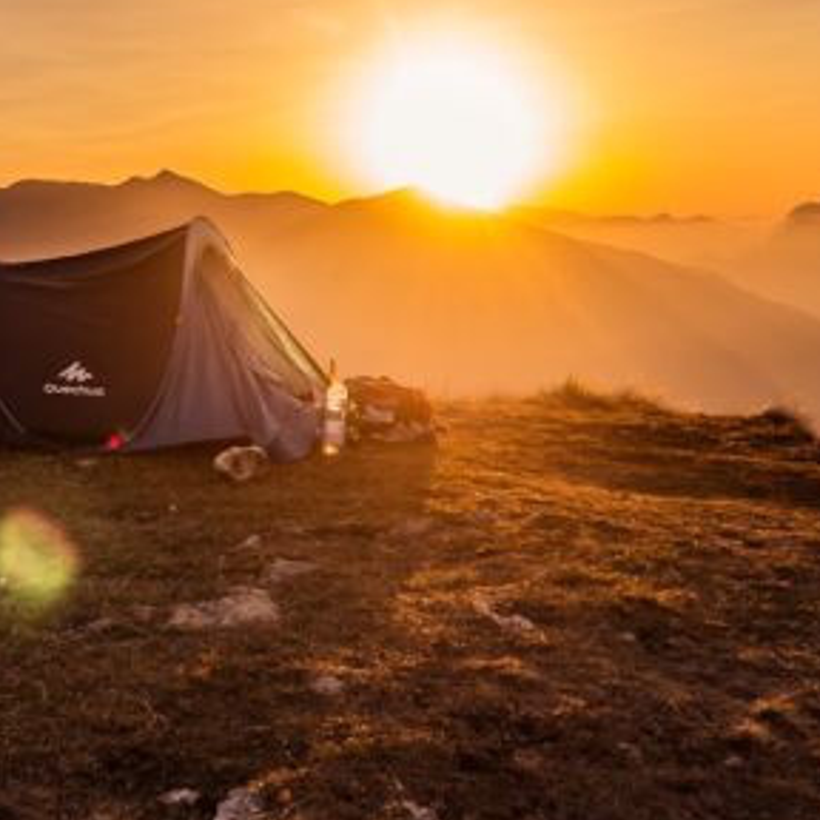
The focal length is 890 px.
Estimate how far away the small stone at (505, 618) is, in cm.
517.2
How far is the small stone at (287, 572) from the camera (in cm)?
606.2
